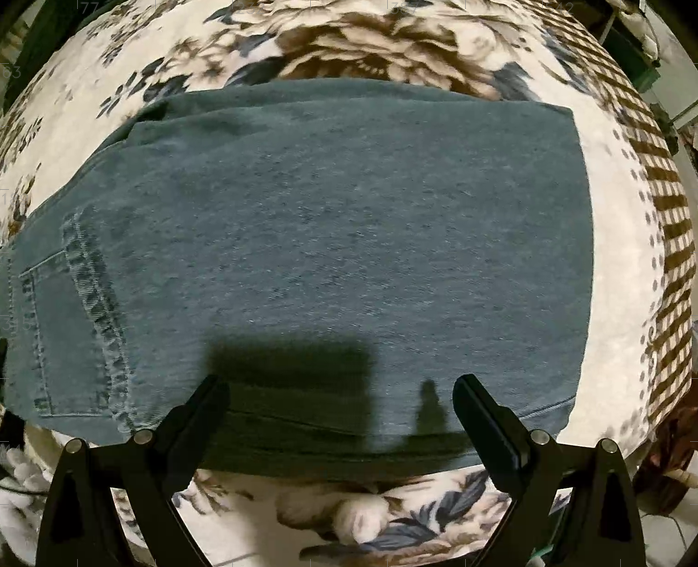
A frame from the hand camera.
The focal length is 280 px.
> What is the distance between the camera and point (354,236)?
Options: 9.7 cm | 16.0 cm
16.0 cm
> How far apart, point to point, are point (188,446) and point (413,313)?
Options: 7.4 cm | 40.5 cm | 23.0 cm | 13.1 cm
13.1 cm
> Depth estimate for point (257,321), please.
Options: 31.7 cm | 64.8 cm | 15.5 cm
15.5 cm
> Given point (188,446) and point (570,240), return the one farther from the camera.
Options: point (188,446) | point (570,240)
point (570,240)
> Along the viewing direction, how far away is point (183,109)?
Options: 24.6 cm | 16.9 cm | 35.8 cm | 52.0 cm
16.9 cm
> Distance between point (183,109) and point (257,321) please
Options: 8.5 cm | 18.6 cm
18.6 cm
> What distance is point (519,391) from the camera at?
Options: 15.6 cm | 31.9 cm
15.6 cm
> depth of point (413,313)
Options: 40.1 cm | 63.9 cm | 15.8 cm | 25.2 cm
15.8 cm
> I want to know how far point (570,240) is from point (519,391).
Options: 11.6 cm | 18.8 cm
11.6 cm
